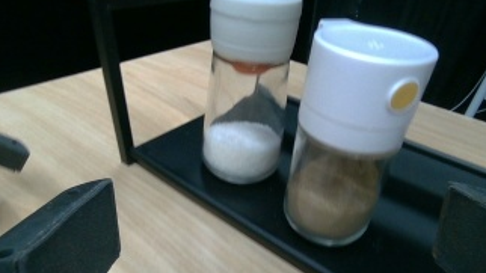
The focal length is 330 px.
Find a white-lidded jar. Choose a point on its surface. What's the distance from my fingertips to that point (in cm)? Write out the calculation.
Where the fingertips would meet: pixel (271, 186), depth ~ 11.2 cm
White-lidded jar: pixel (255, 12), depth ~ 18.5 cm
Ahead = object depth - fingertip depth = 18.5 - 11.2 = 7.3 cm
Right of the fingertips ~ -0.3 cm
Down from the fingertips ~ -9.4 cm
Total distance = sqrt(ahead**2 + right**2 + down**2) = sqrt(7.3**2 + (-0.3)**2 + (-9.4)**2) = 11.9 cm
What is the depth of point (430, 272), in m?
0.21
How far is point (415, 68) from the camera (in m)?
0.14
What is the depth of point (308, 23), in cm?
131.1
